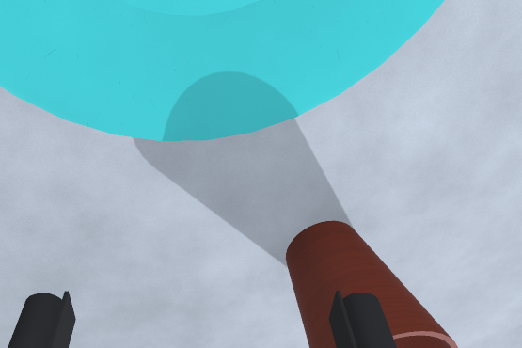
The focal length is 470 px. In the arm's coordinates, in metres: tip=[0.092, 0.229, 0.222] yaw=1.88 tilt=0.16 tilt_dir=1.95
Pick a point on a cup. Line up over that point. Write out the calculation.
Cup: pixel (350, 271)
Going straight down, the gripper lands at: (159, 105)
Gap right in the picture ≈ 0.099 m
Gap up in the picture ≈ -0.090 m
Picture right, in the arm's axes = (cos(yaw), sin(yaw)) = (cos(1.88), sin(1.88)) = (-0.304, 0.953)
Picture up, in the arm's axes = (-sin(yaw), cos(yaw)) = (-0.953, -0.304)
Move = gap right × picture right + gap up × picture up = 0.099 × (-0.304, 0.953) + (-0.090) × (-0.953, -0.304) = (0.056, 0.122) m
Target = tip + move = (0.092, 0.229) + (0.056, 0.122) = (0.148, 0.351) m
Distance to move = √(0.056² + 0.122²) = 0.134 m
Lined up already (within 0.02 m)? 0.134 ≥ 0.02, so no
